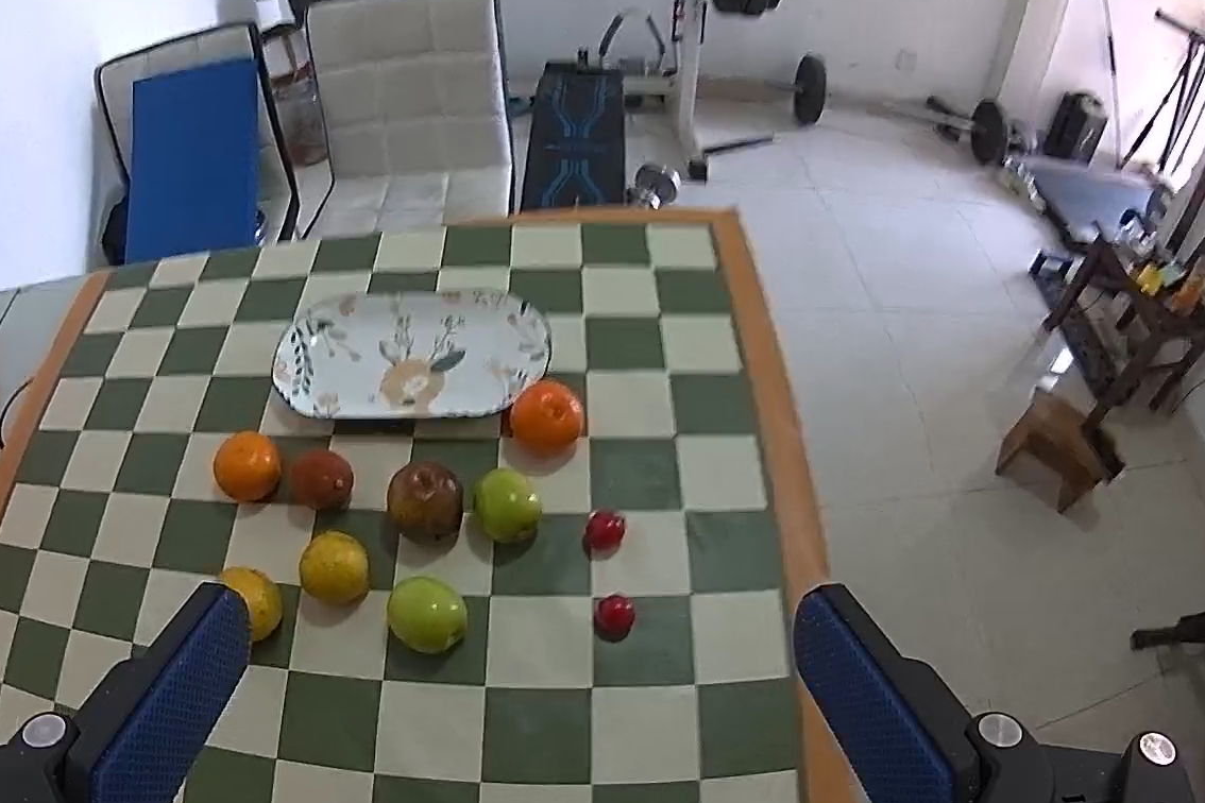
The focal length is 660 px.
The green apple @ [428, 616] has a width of 63 millimetres.
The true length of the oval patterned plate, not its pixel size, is 282 millimetres.
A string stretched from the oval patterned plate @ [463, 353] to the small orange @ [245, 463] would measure 241 millimetres.
